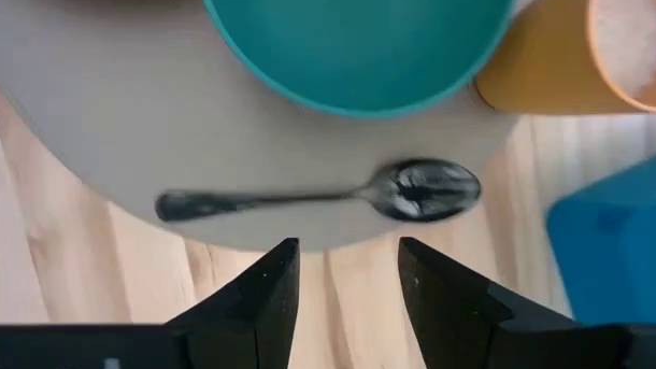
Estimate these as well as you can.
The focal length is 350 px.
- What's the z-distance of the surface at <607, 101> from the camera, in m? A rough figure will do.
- Depth: 0.15 meters.
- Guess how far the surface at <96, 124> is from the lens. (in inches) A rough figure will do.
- The surface at <96, 124> sits about 8 inches away.
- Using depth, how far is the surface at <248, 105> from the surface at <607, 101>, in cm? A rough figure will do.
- Just about 18 centimeters.
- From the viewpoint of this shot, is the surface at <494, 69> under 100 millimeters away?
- No.
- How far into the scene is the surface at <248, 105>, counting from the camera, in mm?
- Roughly 219 millimeters.
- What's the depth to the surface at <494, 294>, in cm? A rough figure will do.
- 7 centimeters from the camera.
